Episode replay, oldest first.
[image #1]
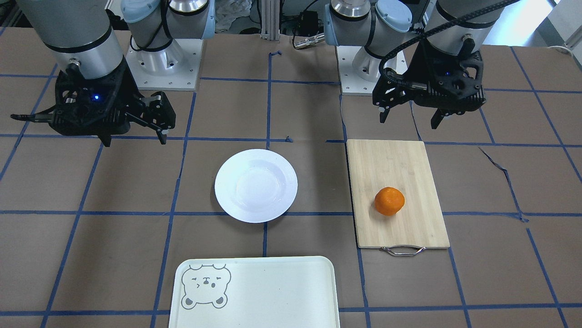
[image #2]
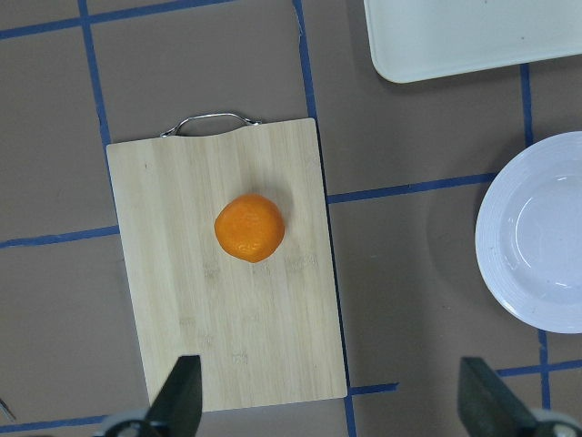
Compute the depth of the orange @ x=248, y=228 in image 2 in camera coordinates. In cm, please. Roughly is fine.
43
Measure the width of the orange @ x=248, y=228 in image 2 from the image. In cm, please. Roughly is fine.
7
